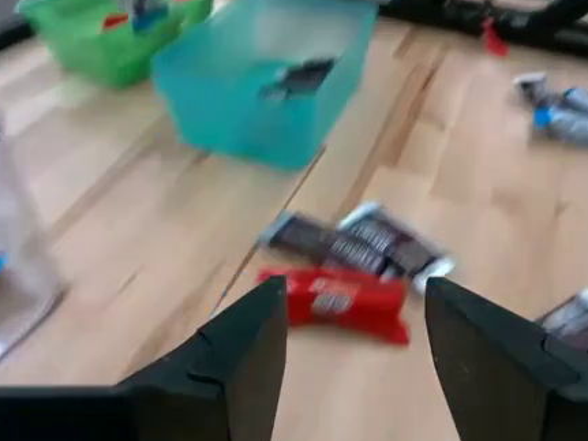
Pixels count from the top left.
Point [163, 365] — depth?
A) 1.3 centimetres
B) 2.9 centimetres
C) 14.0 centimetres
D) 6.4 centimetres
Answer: D
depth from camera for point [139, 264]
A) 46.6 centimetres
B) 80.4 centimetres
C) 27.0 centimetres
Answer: C
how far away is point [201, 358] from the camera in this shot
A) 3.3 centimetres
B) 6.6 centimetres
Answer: B
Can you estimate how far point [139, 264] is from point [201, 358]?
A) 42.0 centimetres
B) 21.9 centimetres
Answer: B
